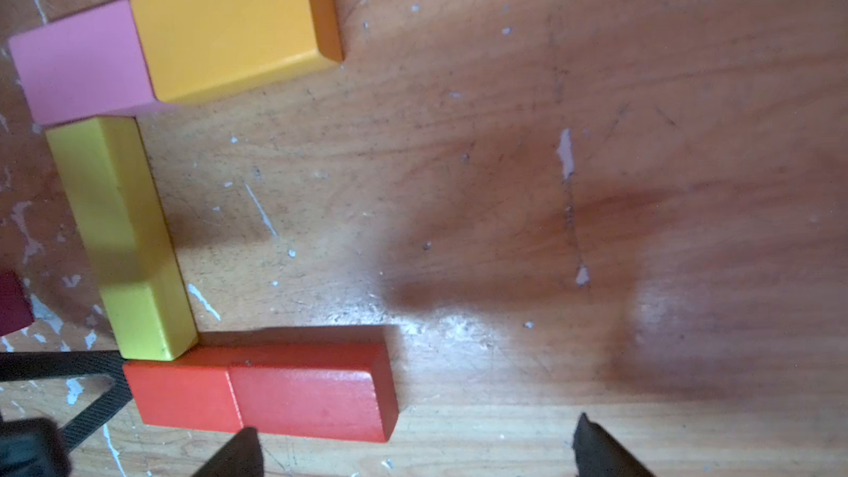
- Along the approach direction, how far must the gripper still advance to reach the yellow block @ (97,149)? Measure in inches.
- 2.7 inches
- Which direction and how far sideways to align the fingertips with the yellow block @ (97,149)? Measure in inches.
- 4.7 inches to the left
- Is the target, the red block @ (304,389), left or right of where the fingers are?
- left
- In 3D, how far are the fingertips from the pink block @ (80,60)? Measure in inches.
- 6.4 inches
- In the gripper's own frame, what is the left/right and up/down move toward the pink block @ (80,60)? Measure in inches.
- 4.6 inches to the left; 3.4 inches up
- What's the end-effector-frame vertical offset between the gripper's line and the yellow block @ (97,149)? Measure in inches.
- 2.3 inches up
